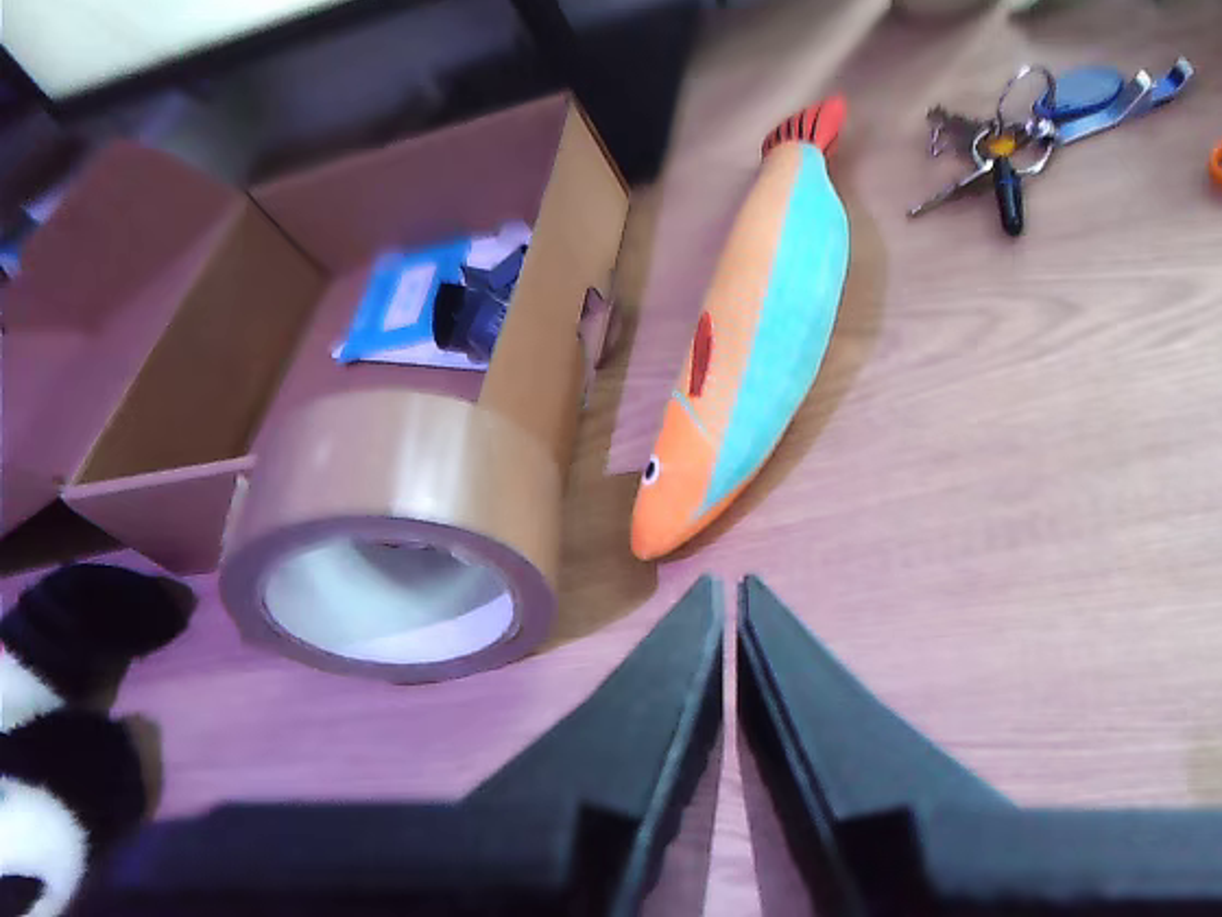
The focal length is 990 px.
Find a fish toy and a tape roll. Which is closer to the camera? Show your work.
Fish toy: at (743, 337), depth ≈ 35.3 cm
Tape roll: at (396, 536), depth ≈ 30.3 cm
Depths: 30.3 < 35.3
Closer to the camera: tape roll
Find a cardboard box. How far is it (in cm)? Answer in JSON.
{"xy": [557, 287], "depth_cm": 42.8}
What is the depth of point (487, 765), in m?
0.343
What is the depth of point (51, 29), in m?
0.559
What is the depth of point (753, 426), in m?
0.349
